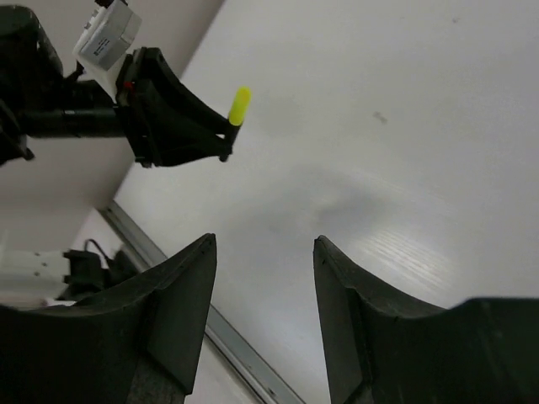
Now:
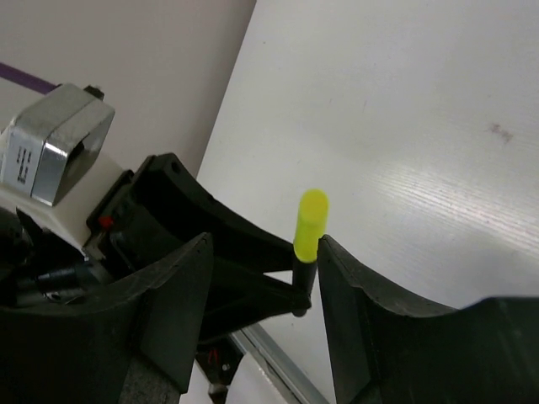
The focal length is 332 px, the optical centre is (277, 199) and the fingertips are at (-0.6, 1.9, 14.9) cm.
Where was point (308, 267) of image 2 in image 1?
[234, 128]
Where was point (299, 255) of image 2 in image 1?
[231, 121]
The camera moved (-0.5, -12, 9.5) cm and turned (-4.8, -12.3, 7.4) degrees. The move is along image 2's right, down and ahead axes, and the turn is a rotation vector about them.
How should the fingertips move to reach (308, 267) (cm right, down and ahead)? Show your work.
In image 1: (234, 128)
Lens distortion: small
With the camera's turn undone = (234, 128) rotated by (4.8, 12.3, -7.4) degrees = (295, 101)
Parallax in y = 101 - 267 = -166 px
Pixels from centre = 101 - 199 = -98 px
Depth = (focal length · move down - pixels from centre · move ahead) / parallax = (332 · (-12) - (-98) · 9.5) / (-166) = (-3984 - (-931)) / (-166) = -3053 / (-166) = 18.4 cm
Right of the camera = (x - centre x) · depth / focal length = (308 - 277) · 18.4 / 332 = 1.7 cm
Down from the camera = (y - centre y) · depth / focal length = (267 - 199) · 18.4 / 332 = 3.8 cm
From the fingertips = (right, down, depth) - fingertips = (1.7, 3.8, 18.4) - (-0.6, 1.9, 14.9) = (2.3, 1.9, 3.5) cm
Is that point where the fingertips would close? no
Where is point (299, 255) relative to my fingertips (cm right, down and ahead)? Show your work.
In image 1: (231, 121)
Lens distortion: small
With the camera's turn undone = (231, 121) rotated by (4.8, 12.3, -7.4) degrees = (291, 94)
Parallax in y = 94 - 255 = -161 px
Pixels from centre = 94 - 199 = -105 px
Depth = (focal length · move down - pixels from centre · move ahead) / parallax = (332 · (-12) - (-105) · 9.5) / (-161) = (-3984 - (-997.5)) / (-161) = -2986.5 / (-161) = 18.5 cm
Right of the camera = (x - centre x) · depth / focal length = (299 - 277) · 18.5 / 332 = 1.2 cm
Down from the camera = (y - centre y) · depth / focal length = (255 - 199) · 18.5 / 332 = 3.1 cm
From the fingertips = (right, down, depth) - fingertips = (1.2, 3.1, 18.5) - (-0.6, 1.9, 14.9) = (1.8, 1.2, 3.6) cm
Is that point where the fingertips would close? no
